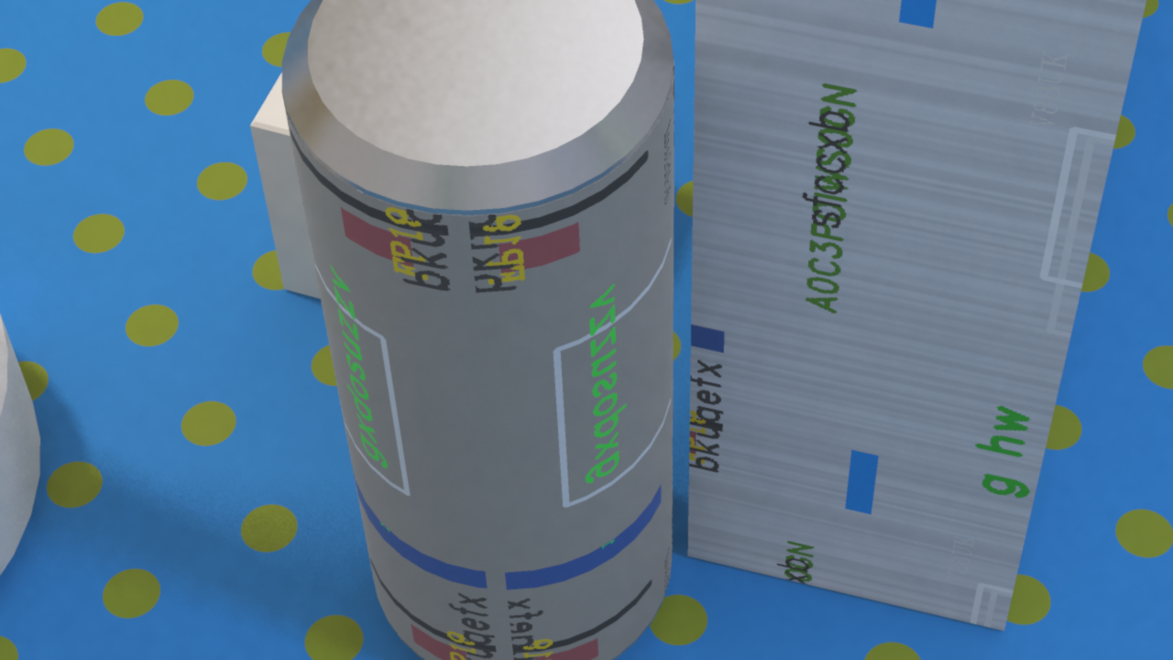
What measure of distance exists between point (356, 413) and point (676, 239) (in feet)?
0.41

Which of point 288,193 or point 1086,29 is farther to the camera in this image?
point 288,193

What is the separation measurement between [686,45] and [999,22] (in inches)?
8.03

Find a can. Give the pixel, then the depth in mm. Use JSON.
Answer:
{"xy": [498, 308], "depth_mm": 317}

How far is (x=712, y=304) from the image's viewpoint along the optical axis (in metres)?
0.36

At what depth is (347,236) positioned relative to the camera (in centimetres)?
31.5

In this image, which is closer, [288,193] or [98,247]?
[288,193]

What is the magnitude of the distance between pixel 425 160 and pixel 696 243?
0.204 feet

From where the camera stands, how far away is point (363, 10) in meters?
0.32

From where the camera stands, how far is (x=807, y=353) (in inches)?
14.29

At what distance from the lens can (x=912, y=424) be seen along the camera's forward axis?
1.212ft

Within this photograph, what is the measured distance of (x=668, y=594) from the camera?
1.364ft

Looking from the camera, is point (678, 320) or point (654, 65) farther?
point (678, 320)

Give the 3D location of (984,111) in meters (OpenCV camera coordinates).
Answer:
(0.053, -0.029, 0.311)

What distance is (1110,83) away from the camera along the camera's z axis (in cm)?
30.0

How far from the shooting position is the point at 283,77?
1.035 ft

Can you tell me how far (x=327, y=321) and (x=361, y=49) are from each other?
5.0 cm

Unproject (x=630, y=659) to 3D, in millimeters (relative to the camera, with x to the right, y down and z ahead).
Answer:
(8, 57, 408)
